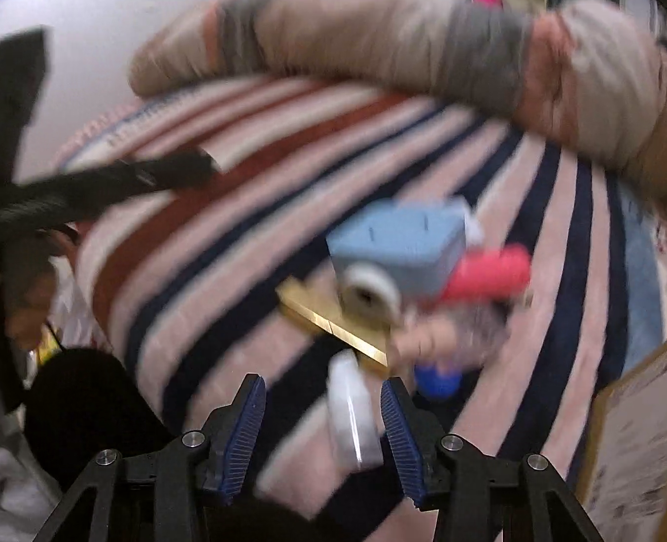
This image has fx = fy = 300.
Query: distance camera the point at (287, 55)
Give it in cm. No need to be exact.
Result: 55 centimeters
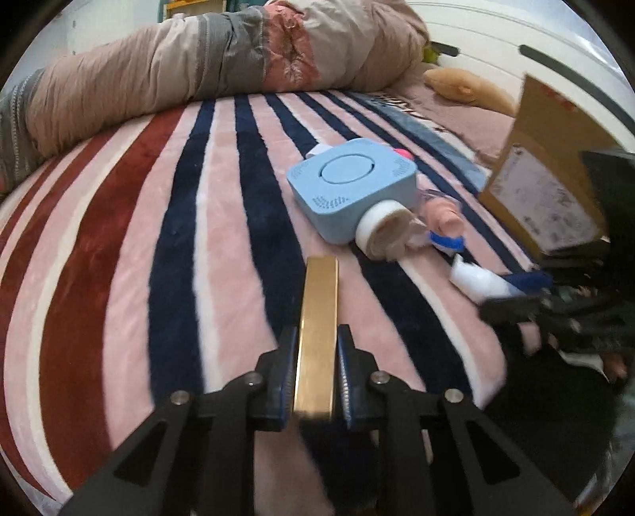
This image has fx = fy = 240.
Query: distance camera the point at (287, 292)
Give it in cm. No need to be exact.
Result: 14 centimeters
